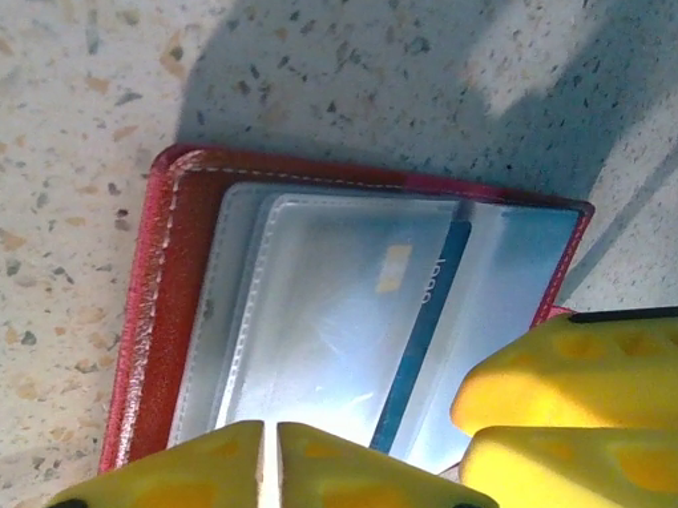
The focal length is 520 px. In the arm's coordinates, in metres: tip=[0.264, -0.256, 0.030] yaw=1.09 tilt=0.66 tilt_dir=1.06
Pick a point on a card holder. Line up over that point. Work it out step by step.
Card holder: at (150, 299)
Where the gripper would land: (234, 412)
Error right in the picture ≈ -0.013 m
Error up in the picture ≈ 0.030 m
Picture right, in the arm's axes = (cos(yaw), sin(yaw)) = (cos(1.09), sin(1.09)) = (0.462, 0.887)
Picture up, in the arm's axes = (-sin(yaw), cos(yaw)) = (-0.887, 0.462)
Move = error right × picture right + error up × picture up = -0.013 × (0.462, 0.887) + 0.030 × (-0.887, 0.462) = (-0.033, 0.002) m
Goal = tip + move = (0.264, -0.256) + (-0.033, 0.002) = (0.231, -0.254) m
Length of the move = √((-0.033)² + 0.002²) = 0.033 m
Lined up already (within 0.02 m)? 0.033 ≥ 0.02, so no
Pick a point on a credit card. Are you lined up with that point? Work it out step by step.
Credit card: at (412, 339)
Where the gripper would land: (234, 412)
Error right in the picture ≈ 0.054 m
Error up in the picture ≈ -0.006 m (measured parallel to the ground, though from here the point appears above the landing spot)
Picture right, in the arm's axes = (cos(yaw), sin(yaw)) = (cos(1.09), sin(1.09)) = (0.462, 0.887)
Picture up, in the arm's axes = (-sin(yaw), cos(yaw)) = (-0.887, 0.462)
Move = error right × picture right + error up × picture up = 0.054 × (0.462, 0.887) + (-0.006) × (-0.887, 0.462) = (0.030, 0.045) m
Goal = tip + move = (0.264, -0.256) + (0.030, 0.045) = (0.294, -0.211) m
Length of the move = √(0.030² + 0.045²) = 0.054 m
Lined up (within 0.02 m)? 0.054 ≥ 0.02, so no
